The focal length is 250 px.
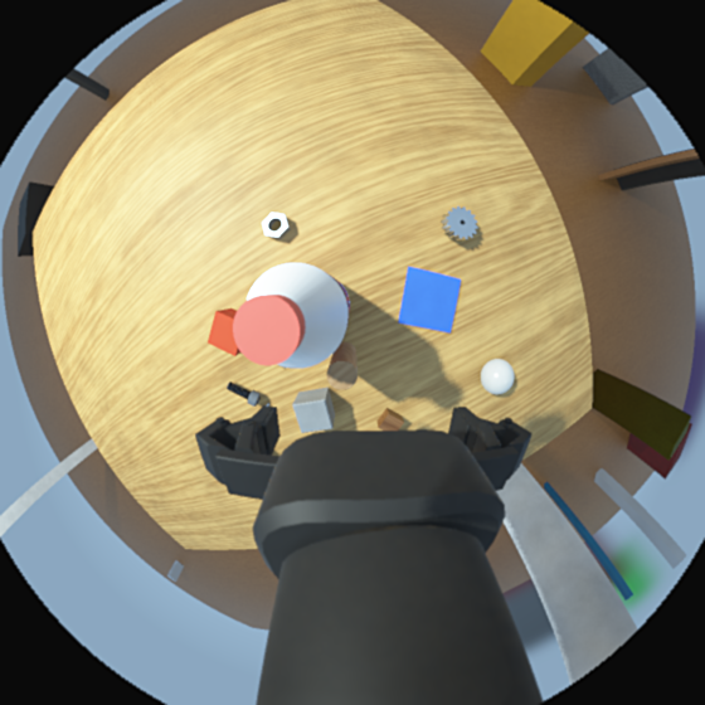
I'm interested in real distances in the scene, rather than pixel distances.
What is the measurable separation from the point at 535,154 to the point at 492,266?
51.93 inches

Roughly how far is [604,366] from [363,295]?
183.7cm

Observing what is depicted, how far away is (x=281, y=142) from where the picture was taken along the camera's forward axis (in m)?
0.213

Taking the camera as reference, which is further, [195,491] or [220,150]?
[195,491]

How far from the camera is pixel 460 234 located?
226mm

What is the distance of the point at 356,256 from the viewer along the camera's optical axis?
251 millimetres

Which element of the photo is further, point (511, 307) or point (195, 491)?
point (195, 491)

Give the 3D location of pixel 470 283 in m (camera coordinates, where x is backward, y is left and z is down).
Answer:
(-0.256, -0.136, -0.079)

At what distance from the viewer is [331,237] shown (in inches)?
9.66

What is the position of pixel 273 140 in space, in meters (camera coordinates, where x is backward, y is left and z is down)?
(-0.211, 0.095, -0.257)

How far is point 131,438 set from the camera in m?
0.320

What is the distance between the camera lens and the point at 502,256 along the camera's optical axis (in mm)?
247

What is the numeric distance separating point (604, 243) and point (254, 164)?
5.974 ft

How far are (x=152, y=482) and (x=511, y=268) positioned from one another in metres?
0.727

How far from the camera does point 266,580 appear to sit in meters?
1.575

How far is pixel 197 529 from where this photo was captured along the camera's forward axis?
1.245 feet

